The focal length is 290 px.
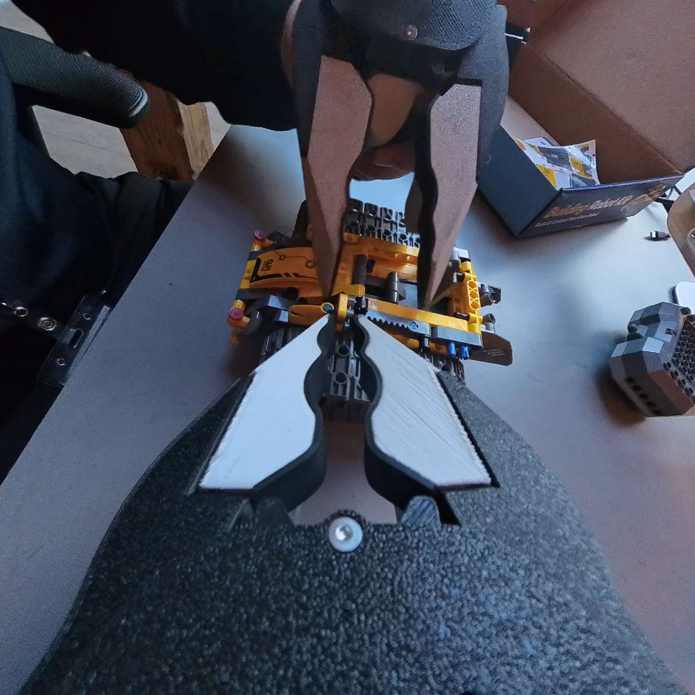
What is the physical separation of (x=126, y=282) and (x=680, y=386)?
0.475 m

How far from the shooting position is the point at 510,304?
27.1cm

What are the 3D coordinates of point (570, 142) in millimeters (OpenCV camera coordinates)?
(326, -300, 426)

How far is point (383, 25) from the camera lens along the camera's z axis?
0.123 metres

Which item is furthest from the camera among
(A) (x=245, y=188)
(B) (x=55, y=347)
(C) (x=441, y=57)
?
(A) (x=245, y=188)

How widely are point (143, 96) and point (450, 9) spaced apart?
369mm

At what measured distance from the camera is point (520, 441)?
74 millimetres

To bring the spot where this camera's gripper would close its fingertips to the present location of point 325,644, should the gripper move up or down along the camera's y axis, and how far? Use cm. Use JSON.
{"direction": "down", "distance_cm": 5.5}

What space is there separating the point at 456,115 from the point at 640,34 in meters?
0.488

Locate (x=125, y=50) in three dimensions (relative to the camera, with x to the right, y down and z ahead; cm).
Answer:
(-18.2, -24.3, 23.9)

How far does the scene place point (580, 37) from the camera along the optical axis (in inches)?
16.03

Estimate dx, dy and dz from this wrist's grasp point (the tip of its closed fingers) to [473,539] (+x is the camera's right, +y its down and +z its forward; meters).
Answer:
(0.023, 0.048, -0.102)

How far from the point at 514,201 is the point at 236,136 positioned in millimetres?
291

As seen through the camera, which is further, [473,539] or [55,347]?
[55,347]

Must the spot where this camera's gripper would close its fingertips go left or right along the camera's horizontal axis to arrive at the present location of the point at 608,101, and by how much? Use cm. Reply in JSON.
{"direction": "right", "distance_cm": 34.6}

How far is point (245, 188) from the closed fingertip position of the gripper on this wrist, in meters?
0.194

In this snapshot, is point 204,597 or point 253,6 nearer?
point 204,597

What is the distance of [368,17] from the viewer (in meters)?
0.122

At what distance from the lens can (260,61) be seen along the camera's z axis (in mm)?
218

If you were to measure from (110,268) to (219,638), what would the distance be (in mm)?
344

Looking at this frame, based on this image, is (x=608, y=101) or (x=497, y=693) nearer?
(x=497, y=693)

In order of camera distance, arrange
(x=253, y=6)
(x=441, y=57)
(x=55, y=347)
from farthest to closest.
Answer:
(x=55, y=347) > (x=253, y=6) > (x=441, y=57)

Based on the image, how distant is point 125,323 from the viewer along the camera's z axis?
0.189 metres

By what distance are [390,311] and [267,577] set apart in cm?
13.4

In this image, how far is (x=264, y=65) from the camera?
218 millimetres

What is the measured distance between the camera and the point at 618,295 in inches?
12.27

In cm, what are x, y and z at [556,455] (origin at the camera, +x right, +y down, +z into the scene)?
(15.2, 7.8, 21.2)
